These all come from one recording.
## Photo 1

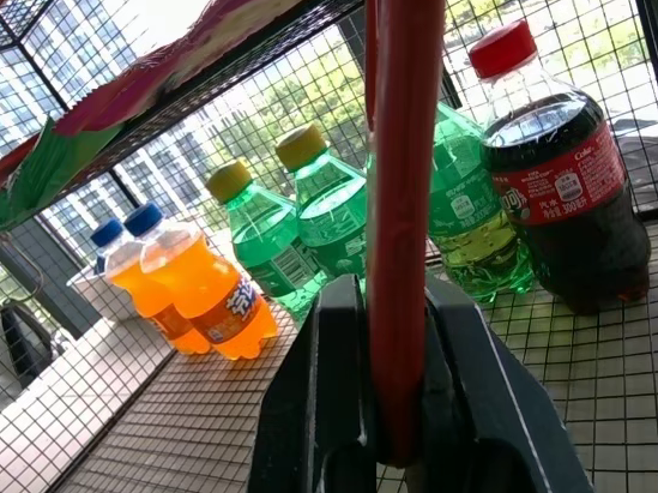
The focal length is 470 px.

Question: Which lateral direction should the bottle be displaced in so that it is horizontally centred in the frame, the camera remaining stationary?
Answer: left

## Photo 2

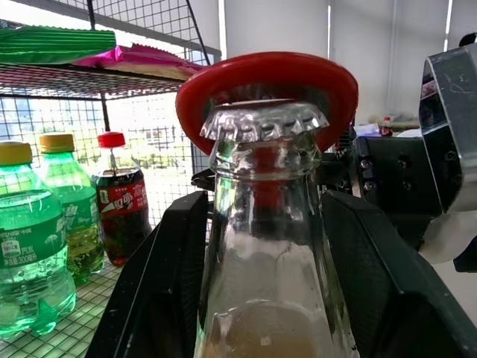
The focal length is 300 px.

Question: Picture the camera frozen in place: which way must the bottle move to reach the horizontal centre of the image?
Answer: right

